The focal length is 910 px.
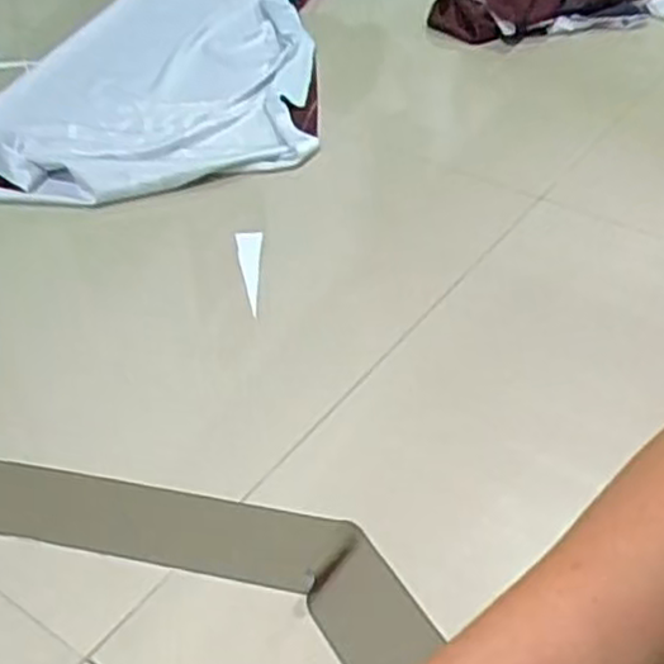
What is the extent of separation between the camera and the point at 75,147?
904 millimetres

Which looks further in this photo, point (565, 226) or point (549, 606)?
point (565, 226)

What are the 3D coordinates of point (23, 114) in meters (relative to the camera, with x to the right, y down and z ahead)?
(-0.317, -0.223, 0.947)

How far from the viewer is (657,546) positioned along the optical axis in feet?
1.239

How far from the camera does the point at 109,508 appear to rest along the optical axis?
0.611 metres

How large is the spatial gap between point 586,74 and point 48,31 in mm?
804

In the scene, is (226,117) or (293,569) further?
(226,117)

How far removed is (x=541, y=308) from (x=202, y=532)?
1.268 ft

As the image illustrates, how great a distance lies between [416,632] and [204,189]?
0.497 meters

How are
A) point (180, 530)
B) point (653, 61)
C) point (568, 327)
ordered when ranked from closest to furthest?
point (180, 530)
point (568, 327)
point (653, 61)

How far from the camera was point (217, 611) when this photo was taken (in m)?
0.563

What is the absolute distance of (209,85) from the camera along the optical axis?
1.012 meters

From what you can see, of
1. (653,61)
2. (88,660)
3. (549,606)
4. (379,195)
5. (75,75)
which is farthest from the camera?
(653,61)

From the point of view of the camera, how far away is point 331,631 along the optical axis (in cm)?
54.7

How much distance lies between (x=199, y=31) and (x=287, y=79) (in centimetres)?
16.6

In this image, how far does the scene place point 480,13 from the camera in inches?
43.88

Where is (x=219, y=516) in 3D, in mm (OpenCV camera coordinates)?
(-75, 123, 606)

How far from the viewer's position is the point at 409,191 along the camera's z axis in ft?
2.992

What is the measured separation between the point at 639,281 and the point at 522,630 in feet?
1.764

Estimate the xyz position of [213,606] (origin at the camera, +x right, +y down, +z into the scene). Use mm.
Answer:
(-74, 172, 566)

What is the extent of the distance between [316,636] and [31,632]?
17.4cm

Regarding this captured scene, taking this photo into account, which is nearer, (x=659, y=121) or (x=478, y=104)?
(x=659, y=121)

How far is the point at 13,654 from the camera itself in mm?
540
